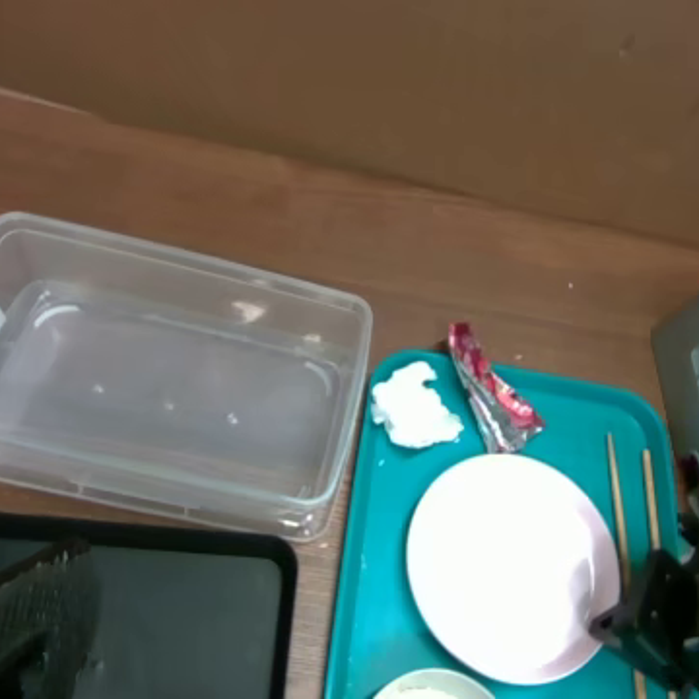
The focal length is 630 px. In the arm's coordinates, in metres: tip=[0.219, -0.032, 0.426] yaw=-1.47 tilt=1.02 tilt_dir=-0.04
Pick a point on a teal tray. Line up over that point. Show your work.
Teal tray: at (383, 647)
Where the gripper would land: (263, 697)
Error right in the picture ~ 0.088 m
Error up in the picture ~ 0.036 m
Picture right, in the arm's axes = (cos(yaw), sin(yaw)) = (cos(-1.47), sin(-1.47)) = (0.101, -0.995)
Picture up, in the arm's axes = (-sin(yaw), cos(yaw)) = (0.995, 0.101)
Move = error right * picture right + error up * picture up = 0.088 * (0.101, -0.995) + 0.036 * (0.995, 0.101) = (0.045, -0.084) m
Target = tip + move = (0.219, -0.032) + (0.045, -0.084) = (0.264, -0.116) m
Distance to move = sqrt(0.045**2 + (-0.084)**2) = 0.095 m
Already lined up (within 0.02 m)? 0.095 >= 0.02, so no
